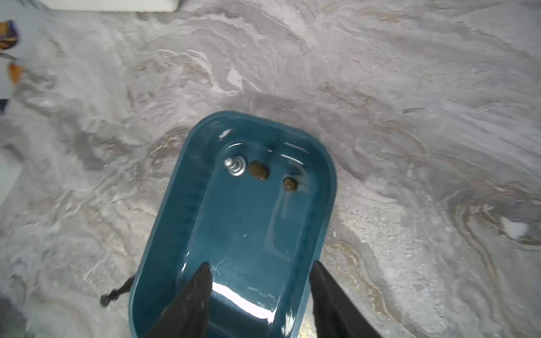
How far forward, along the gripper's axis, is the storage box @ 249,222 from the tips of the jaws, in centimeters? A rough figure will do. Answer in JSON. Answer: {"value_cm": 12}
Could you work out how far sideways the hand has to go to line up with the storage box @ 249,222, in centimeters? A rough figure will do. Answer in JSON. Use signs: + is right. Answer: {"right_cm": -2}
